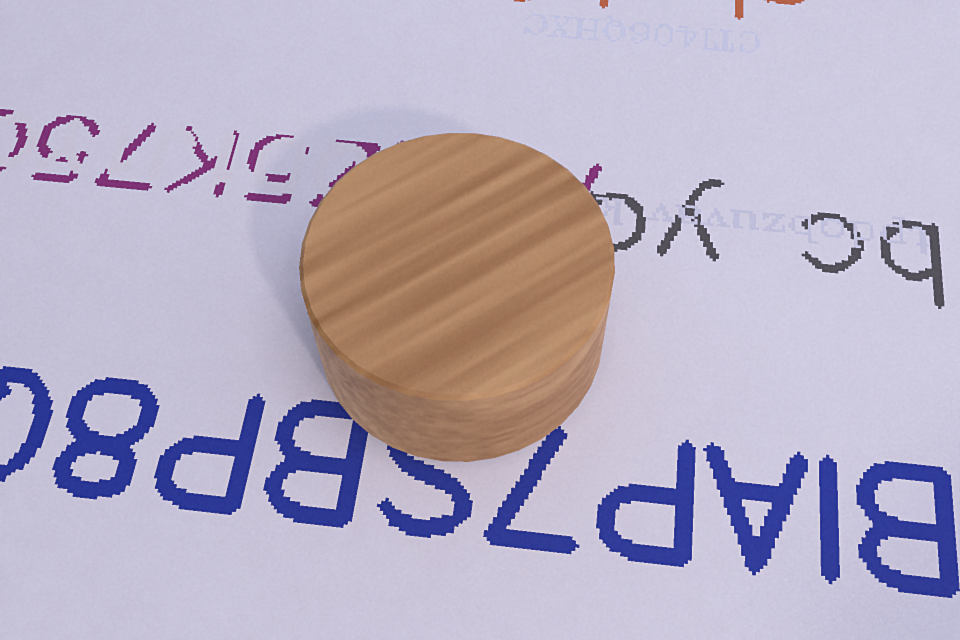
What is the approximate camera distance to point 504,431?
8.06 inches

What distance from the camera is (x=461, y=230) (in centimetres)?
20.6

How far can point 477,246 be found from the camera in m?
0.204

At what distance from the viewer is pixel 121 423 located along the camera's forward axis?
0.719ft

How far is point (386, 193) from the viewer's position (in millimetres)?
210

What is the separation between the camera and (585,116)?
0.253m

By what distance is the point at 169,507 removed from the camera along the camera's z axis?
0.692 feet

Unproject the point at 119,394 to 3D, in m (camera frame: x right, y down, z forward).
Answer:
(-0.069, 0.014, 0.222)

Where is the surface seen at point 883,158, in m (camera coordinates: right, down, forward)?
(0.085, -0.034, 0.247)

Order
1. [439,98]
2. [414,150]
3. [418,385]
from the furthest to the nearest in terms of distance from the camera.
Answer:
[439,98] → [414,150] → [418,385]

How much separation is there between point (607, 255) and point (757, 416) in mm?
44

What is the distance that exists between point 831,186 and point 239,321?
125 millimetres

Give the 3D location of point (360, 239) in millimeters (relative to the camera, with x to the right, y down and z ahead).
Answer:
(-21, -14, 205)

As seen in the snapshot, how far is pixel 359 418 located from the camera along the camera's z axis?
214 millimetres

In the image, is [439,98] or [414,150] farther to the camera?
[439,98]

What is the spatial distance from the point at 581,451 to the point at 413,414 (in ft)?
0.117

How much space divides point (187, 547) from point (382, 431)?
0.131ft

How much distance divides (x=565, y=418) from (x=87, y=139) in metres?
0.121

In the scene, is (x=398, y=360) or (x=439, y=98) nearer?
(x=398, y=360)

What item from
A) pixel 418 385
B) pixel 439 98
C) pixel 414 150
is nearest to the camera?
pixel 418 385

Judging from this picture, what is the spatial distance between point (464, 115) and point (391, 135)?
0.017 metres

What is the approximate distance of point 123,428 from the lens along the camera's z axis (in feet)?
0.717

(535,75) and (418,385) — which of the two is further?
(535,75)
